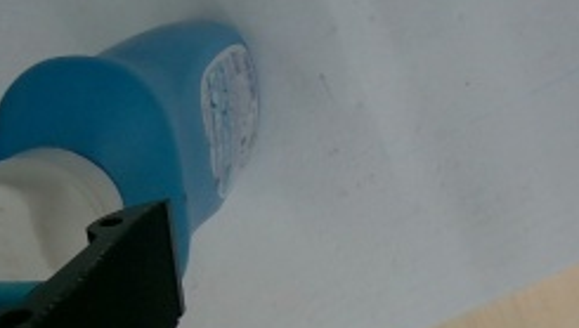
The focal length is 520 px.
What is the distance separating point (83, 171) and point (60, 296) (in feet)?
0.222

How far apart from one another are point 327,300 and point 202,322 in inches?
3.39

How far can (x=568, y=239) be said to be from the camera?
0.313 m

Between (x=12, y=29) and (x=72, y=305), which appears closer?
(x=72, y=305)

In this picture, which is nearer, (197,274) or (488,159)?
(488,159)

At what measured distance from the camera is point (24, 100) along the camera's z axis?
0.470ft

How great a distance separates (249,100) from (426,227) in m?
0.137

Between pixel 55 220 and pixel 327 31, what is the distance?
20.5 centimetres

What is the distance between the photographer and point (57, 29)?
0.304m

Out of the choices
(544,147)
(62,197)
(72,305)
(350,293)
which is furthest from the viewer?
(350,293)

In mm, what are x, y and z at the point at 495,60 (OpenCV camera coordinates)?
(118, -60, 285)

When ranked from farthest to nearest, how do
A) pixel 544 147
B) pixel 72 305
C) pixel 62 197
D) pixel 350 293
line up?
pixel 350 293
pixel 544 147
pixel 62 197
pixel 72 305

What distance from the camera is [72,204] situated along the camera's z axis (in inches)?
4.59

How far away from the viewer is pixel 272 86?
0.991 feet

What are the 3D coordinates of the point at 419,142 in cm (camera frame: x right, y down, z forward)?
(7.9, -1.3, 30.4)

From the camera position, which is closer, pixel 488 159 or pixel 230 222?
pixel 488 159

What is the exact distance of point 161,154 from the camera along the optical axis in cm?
15.2

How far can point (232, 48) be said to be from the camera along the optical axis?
0.256 meters

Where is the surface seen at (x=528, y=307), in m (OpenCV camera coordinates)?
(0.165, 0.100, 0.332)

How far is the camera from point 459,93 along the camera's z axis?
293 mm

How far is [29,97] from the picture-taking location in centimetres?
14.3

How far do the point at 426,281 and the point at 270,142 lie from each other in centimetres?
13.8

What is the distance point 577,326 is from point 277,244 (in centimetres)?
22.0
